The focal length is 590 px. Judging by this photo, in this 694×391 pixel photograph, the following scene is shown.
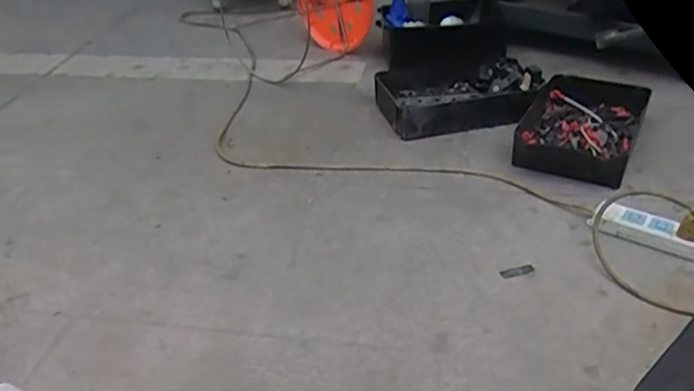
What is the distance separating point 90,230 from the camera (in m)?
1.027

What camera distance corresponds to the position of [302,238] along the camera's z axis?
107.2cm

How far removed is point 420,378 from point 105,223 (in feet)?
2.008

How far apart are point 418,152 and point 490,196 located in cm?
24.2

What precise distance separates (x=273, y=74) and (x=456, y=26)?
1.933 ft

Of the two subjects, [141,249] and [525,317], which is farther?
[141,249]

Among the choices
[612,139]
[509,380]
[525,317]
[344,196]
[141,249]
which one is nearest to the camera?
[509,380]

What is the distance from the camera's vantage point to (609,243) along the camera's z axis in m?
1.007

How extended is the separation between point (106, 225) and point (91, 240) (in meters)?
0.036

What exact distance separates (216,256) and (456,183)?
1.638ft

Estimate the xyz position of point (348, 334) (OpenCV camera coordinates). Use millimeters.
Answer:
(2, 203, 870)

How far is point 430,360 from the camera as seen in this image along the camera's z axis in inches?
32.27

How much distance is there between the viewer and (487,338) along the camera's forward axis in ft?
2.796

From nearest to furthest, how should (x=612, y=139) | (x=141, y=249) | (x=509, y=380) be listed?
(x=509, y=380)
(x=141, y=249)
(x=612, y=139)

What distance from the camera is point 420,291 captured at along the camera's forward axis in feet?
3.056

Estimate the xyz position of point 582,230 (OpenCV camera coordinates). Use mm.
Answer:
(417, 61, 1050)

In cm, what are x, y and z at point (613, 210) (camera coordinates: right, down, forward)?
(47.0, 2.6, 104.4)

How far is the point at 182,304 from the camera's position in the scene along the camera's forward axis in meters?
0.936

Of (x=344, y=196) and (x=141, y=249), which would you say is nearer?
(x=141, y=249)

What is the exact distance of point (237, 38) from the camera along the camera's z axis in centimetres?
201.3

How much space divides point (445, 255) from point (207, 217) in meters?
0.458

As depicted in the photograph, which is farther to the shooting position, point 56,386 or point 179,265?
point 179,265

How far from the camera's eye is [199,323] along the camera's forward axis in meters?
0.901
